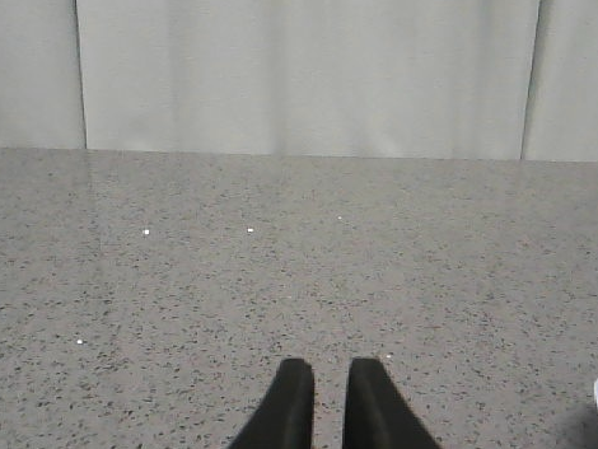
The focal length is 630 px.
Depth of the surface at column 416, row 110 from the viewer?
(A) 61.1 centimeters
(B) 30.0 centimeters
(A)

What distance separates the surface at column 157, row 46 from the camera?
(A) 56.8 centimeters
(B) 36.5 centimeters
(A)

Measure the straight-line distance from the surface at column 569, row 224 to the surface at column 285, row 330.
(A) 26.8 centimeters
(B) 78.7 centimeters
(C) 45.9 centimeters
(A)

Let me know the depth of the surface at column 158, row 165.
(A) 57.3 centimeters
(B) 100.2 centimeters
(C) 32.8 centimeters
(A)

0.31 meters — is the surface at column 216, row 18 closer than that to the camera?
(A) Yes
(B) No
(B)

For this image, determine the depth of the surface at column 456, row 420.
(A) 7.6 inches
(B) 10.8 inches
(B)

